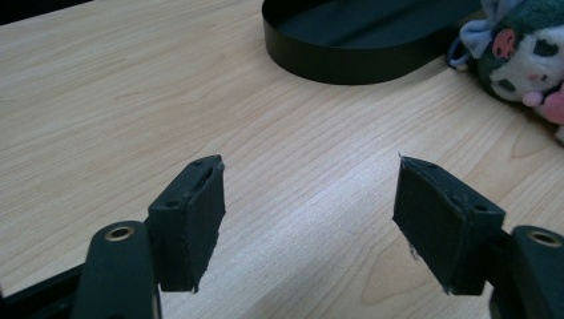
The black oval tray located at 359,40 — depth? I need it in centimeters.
~26.0cm
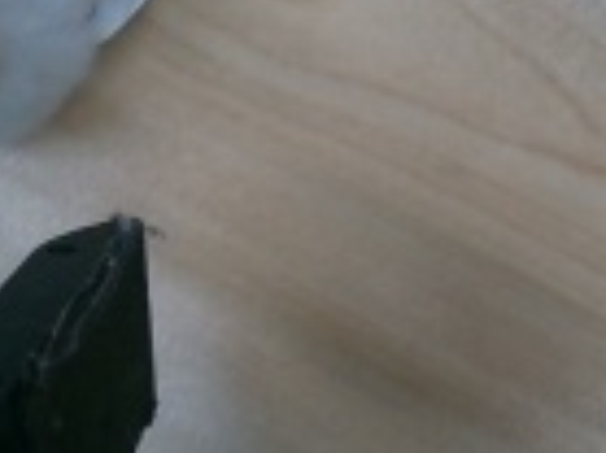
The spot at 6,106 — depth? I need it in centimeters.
~10.7cm
